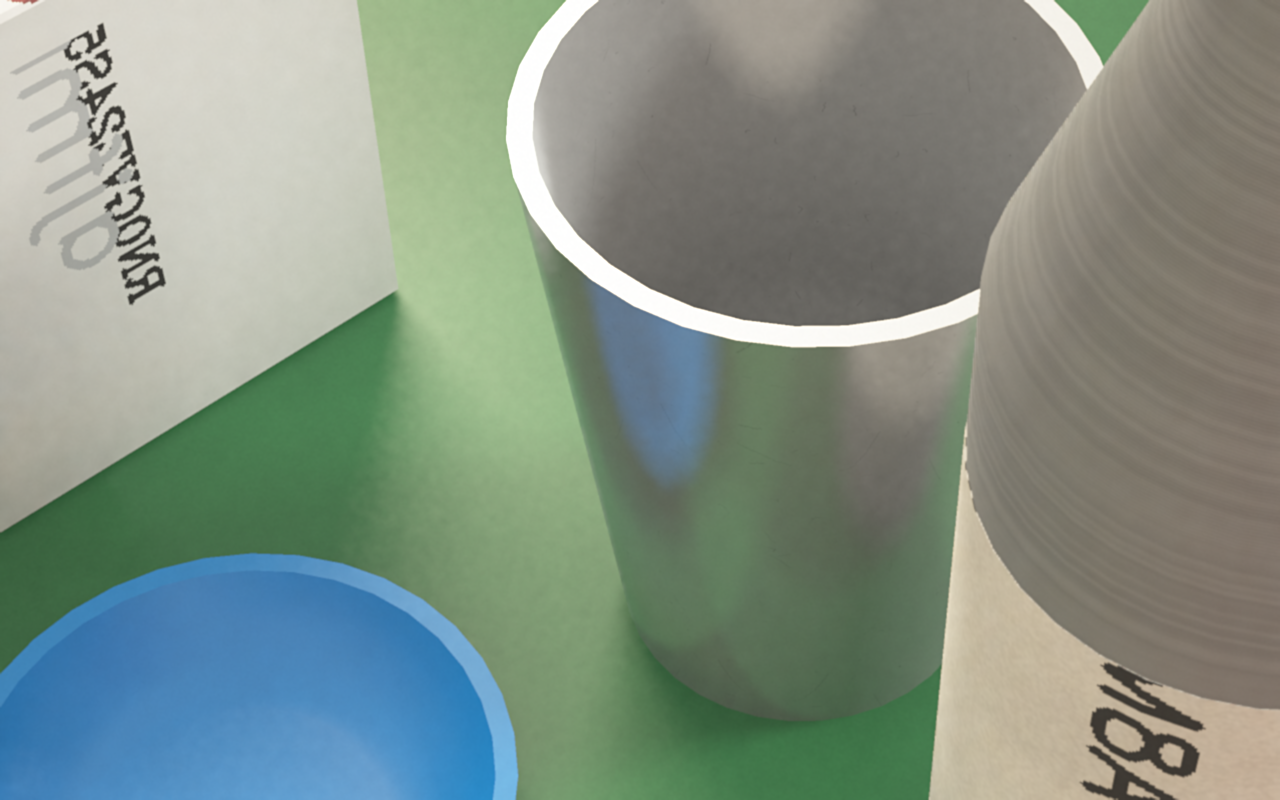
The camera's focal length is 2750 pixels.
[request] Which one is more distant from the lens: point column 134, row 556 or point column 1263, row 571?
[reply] point column 134, row 556
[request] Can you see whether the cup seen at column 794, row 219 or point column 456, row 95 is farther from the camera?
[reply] point column 456, row 95
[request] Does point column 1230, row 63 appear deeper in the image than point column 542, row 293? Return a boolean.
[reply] False
